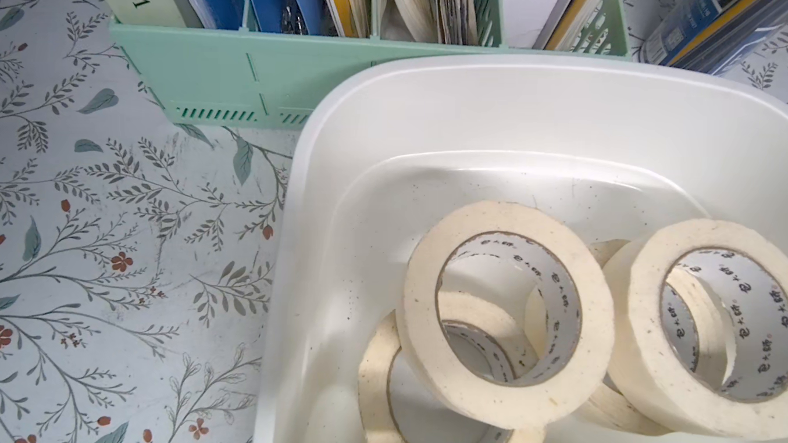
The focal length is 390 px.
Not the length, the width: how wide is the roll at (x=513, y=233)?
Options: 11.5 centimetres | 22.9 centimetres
11.5 centimetres

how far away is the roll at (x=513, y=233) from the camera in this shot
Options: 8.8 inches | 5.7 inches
8.8 inches

